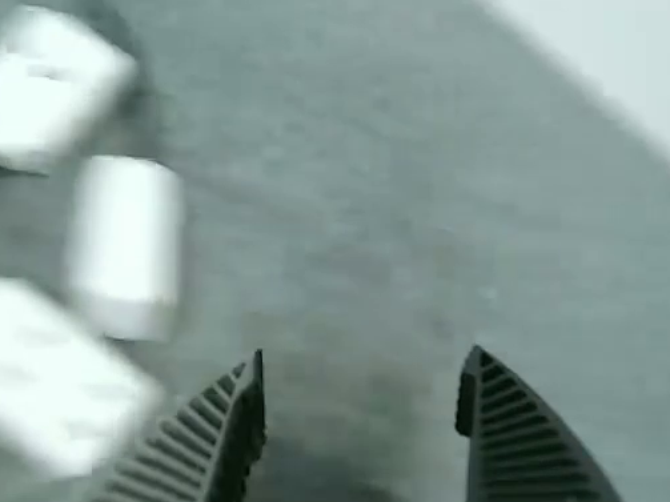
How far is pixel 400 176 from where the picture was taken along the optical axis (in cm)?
28.2

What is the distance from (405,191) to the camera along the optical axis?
279 millimetres

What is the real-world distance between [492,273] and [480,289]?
0.56 inches

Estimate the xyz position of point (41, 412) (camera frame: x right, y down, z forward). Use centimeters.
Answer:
(-7.1, 3.9, 14.4)

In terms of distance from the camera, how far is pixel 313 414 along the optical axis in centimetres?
20.2

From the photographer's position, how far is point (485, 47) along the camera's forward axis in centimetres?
38.3

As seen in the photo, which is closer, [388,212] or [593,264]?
[388,212]

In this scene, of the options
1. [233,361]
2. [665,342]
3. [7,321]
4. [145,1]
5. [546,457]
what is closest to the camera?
[546,457]

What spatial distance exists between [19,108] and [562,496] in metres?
0.177

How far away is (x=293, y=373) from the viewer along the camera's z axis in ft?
0.676

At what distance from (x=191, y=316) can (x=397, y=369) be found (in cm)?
8.2

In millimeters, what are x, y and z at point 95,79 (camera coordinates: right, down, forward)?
(-78, -56, 197)

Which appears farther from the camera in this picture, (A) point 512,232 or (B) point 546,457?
(A) point 512,232

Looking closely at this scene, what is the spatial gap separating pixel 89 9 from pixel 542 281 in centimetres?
23.4

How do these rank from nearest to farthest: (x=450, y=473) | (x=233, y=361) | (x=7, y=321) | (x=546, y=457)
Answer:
(x=546, y=457), (x=7, y=321), (x=233, y=361), (x=450, y=473)

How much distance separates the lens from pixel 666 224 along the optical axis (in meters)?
0.393

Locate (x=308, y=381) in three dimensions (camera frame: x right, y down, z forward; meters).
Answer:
(-0.009, 0.045, 0.207)

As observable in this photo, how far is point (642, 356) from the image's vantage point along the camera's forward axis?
1.019 ft

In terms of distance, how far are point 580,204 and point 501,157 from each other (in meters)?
0.058

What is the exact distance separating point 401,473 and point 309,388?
0.044m

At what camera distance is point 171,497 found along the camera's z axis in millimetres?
80

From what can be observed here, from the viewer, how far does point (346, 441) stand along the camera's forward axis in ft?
0.669

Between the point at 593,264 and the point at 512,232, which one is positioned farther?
the point at 593,264
